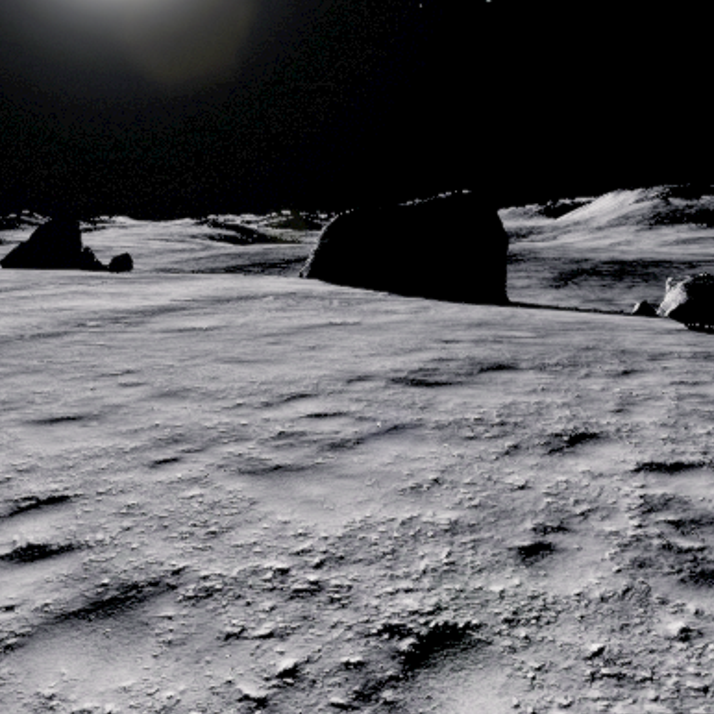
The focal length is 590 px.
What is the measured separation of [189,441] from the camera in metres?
7.42

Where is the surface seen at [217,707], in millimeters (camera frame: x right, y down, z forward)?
(-741, 1829, 3212)

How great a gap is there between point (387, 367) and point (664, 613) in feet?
24.7

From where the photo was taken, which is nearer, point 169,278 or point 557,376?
point 557,376

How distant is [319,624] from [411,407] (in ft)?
15.8

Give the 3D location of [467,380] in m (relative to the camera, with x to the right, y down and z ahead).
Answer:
(1.82, 0.36, 10.08)

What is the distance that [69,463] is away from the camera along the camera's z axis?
6817mm

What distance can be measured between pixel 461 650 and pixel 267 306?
58.3ft

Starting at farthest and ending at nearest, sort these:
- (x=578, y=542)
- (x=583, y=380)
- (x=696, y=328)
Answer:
1. (x=696, y=328)
2. (x=583, y=380)
3. (x=578, y=542)

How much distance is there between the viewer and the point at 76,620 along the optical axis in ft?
13.0

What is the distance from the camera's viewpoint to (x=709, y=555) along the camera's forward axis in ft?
14.9

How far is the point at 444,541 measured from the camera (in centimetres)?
483

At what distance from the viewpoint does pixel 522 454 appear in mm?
6636

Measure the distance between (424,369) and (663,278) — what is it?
238ft

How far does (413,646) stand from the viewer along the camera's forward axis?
3631 millimetres

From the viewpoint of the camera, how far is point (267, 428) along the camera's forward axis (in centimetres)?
781

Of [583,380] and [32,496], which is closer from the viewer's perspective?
[32,496]

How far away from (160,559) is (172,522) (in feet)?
2.05

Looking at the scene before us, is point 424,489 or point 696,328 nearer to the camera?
point 424,489

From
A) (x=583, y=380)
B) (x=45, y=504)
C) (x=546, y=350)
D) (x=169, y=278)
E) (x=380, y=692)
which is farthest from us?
(x=169, y=278)

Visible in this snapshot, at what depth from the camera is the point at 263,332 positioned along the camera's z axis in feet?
50.2

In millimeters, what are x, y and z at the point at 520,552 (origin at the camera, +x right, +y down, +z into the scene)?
(1220, 1455, 4632)

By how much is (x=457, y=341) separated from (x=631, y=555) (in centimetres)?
920
